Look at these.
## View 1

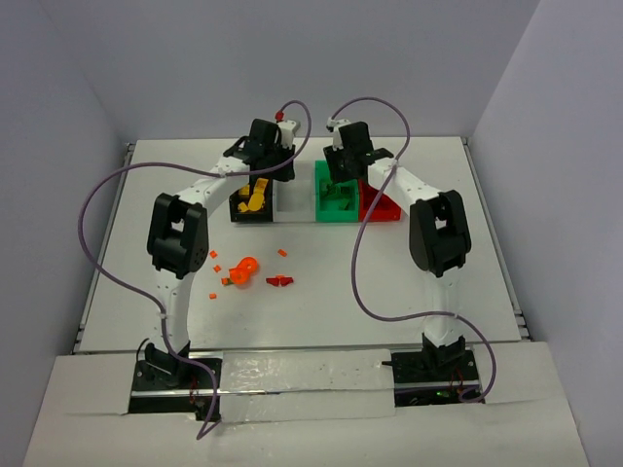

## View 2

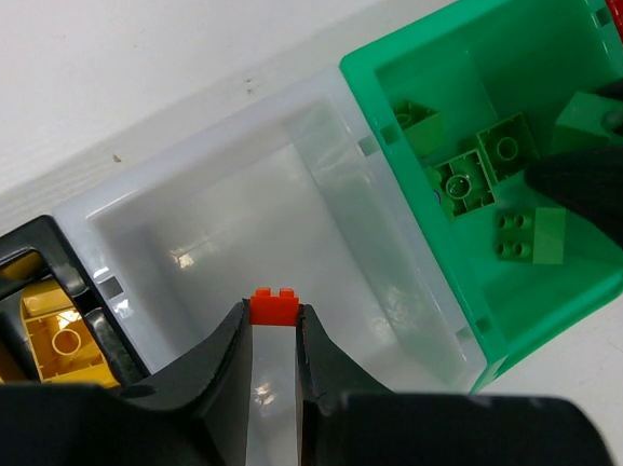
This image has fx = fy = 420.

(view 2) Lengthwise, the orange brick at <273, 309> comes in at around 1.6 centimeters.
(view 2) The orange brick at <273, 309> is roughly 1.0 centimeters across.
